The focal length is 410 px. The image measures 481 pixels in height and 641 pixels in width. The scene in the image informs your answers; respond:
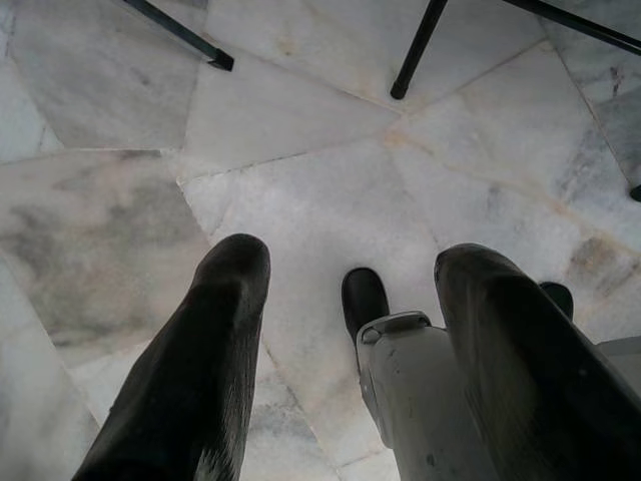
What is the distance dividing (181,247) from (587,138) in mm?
668

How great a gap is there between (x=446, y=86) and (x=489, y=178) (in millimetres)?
161

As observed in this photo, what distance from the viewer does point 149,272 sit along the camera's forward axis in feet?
2.14

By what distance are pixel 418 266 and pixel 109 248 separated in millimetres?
495

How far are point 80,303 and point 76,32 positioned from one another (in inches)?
17.21

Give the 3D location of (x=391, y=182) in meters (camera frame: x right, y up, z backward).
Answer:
(0.105, 0.092, -0.644)

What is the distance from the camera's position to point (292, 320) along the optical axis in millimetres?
646

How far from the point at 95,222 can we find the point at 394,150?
0.49 metres

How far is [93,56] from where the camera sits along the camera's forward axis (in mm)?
651

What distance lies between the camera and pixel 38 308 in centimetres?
65.7

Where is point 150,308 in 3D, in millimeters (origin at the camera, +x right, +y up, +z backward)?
(-279, -108, -652)

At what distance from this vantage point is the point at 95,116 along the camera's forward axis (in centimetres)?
65.2

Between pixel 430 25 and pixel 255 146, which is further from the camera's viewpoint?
pixel 255 146

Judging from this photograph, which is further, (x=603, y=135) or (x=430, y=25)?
(x=603, y=135)

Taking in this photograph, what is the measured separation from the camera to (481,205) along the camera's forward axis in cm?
64.3

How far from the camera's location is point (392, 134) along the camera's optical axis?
0.64 m

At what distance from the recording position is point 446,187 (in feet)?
2.11

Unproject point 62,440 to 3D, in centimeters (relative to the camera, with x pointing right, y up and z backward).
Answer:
(-42.6, -32.4, -65.8)

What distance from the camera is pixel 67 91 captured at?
0.65 meters

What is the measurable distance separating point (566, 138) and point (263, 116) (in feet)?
1.58

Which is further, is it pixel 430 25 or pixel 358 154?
pixel 358 154
